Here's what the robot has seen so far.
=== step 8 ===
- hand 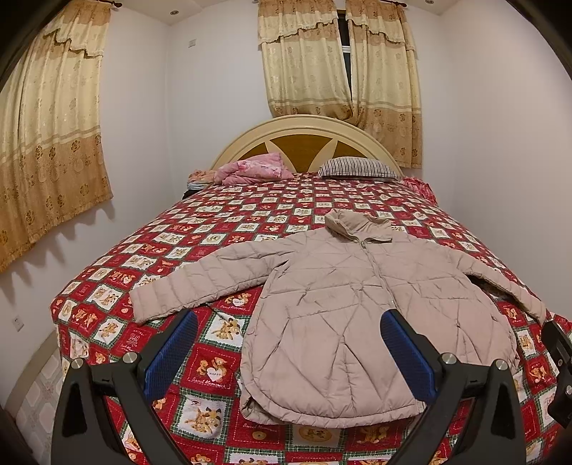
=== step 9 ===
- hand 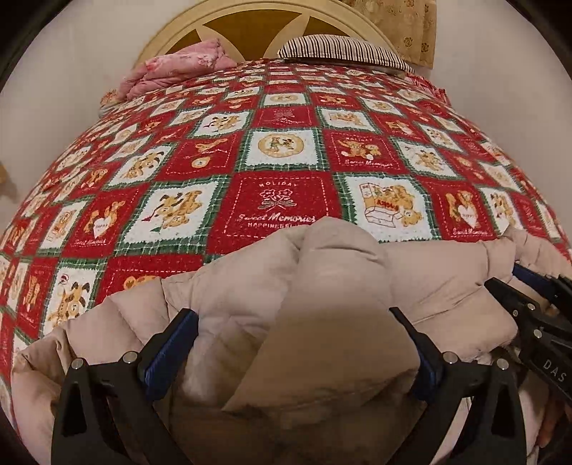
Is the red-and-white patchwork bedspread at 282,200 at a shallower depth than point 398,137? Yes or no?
Yes

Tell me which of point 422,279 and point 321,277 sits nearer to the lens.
Point 321,277

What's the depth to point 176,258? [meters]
0.137 meters

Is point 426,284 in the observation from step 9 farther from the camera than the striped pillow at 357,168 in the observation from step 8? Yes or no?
No

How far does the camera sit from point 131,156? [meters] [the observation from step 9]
0.241 meters

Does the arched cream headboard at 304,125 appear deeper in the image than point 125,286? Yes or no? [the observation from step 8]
Yes

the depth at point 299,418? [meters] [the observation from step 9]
0.061 meters

